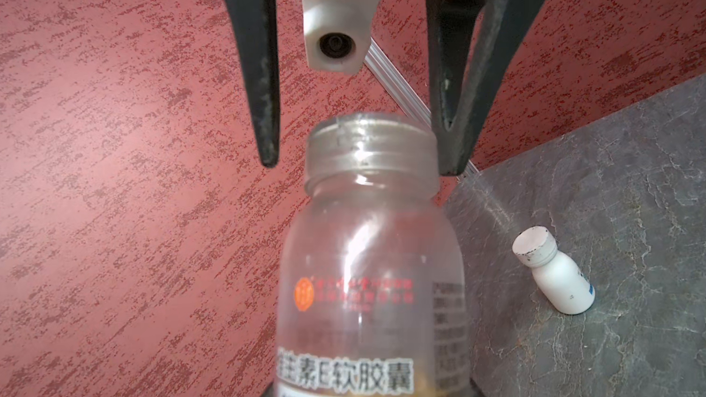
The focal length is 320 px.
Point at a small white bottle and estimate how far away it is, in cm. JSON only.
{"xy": [563, 284], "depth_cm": 26.2}
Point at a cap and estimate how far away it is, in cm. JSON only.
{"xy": [534, 247], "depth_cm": 25.8}
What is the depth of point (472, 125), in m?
0.10
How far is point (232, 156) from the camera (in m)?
0.52
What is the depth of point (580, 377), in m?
0.23
